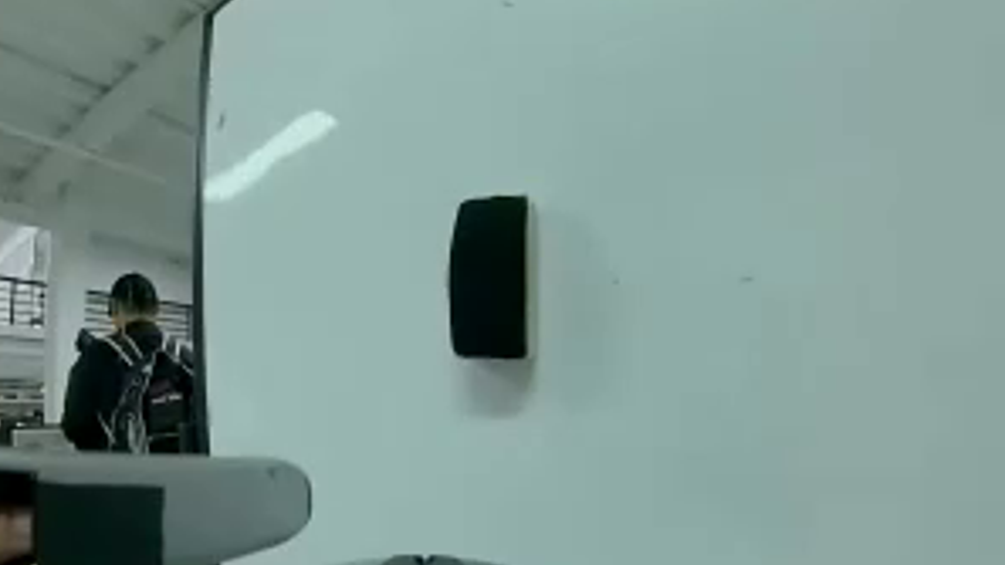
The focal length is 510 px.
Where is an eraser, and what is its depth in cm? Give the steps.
Position in the image: (485, 282)
Opposite edges: (488, 197), (488, 360)
Size in pixels = 360 − 197 = 163 px
Actual size ≈ 10.9 cm
Depth = focal length × actual size ÷ size in pixels = 510 × 10.9 ÷ 163 = 34.1 cm
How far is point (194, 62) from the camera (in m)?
1.99
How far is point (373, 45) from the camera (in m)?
0.43
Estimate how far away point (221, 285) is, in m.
0.50
